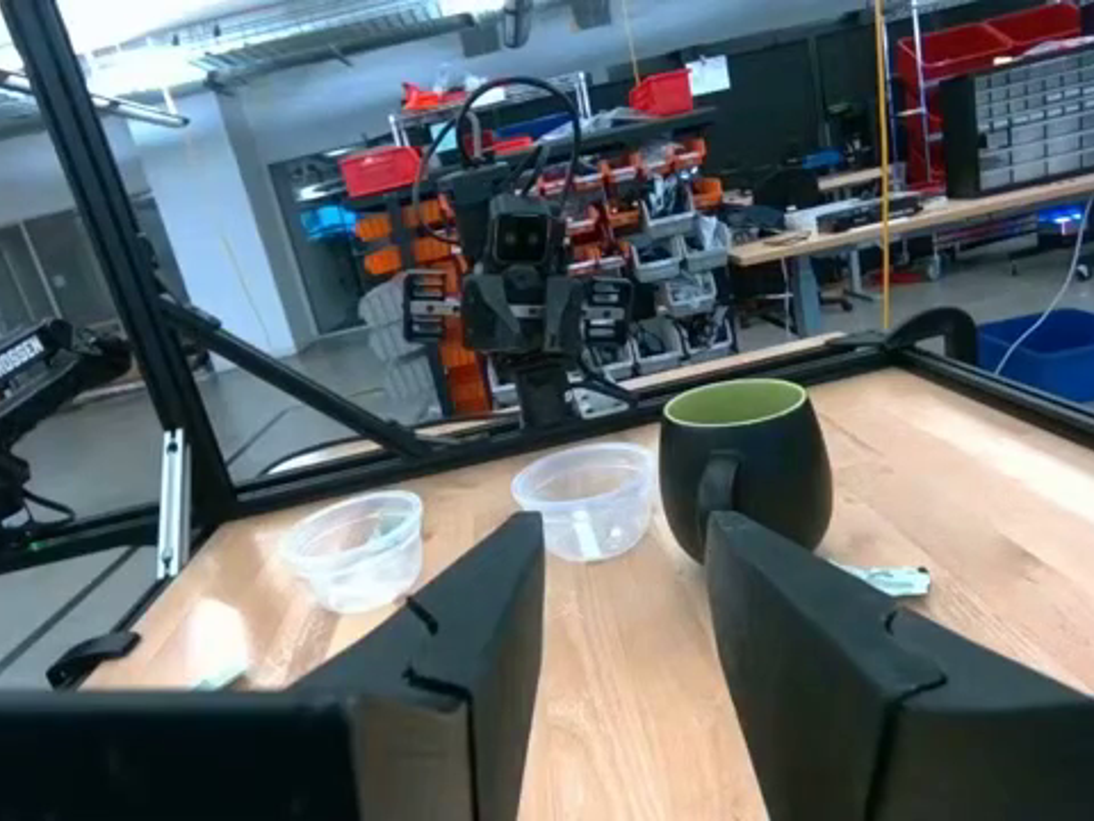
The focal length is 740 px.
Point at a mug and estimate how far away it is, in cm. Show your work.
Location: (741, 445)
Edges: (659, 478), (826, 458)
Size in pixels = sqrt((826 - 659)**2 + (478 - 458)**2) = 168 px
True size ~ 9.0 cm
Distance = focal length * true size / size in pixels = 740 * 9.0 / 168 = 39.6 cm
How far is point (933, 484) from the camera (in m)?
0.506
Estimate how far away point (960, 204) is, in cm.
225.4
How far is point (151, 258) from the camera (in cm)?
70.2
